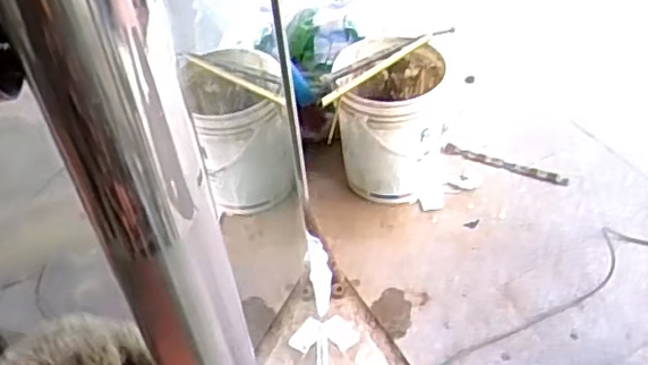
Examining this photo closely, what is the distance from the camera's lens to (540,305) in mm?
1647

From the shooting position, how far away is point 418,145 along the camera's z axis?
1.791 meters

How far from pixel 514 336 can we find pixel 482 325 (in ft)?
0.264

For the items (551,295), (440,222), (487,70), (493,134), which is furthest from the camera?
(487,70)

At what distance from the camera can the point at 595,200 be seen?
1864mm

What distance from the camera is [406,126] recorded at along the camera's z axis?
67.72 inches

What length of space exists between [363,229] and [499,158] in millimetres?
464

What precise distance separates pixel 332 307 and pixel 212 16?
118.1cm

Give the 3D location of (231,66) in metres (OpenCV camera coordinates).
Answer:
(-0.272, -0.342, 2.019)

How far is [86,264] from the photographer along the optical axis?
173.4 centimetres

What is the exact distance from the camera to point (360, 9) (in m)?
2.045

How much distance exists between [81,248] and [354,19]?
3.258 ft

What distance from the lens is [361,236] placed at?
1.905 meters

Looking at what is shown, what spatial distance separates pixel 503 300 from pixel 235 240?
701 mm

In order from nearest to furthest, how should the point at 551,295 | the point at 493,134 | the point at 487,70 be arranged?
the point at 551,295 → the point at 493,134 → the point at 487,70

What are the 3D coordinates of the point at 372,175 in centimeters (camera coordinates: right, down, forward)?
(13.0, -2.0, 185.4)

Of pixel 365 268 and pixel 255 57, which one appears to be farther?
pixel 255 57

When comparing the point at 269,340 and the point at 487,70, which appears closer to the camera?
the point at 269,340

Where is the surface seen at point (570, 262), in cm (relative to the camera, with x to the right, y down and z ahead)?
(61.0, 19.8, 169.6)

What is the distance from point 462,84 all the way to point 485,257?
2.380ft

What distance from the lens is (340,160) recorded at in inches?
78.53

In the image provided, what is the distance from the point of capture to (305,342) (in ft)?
5.324
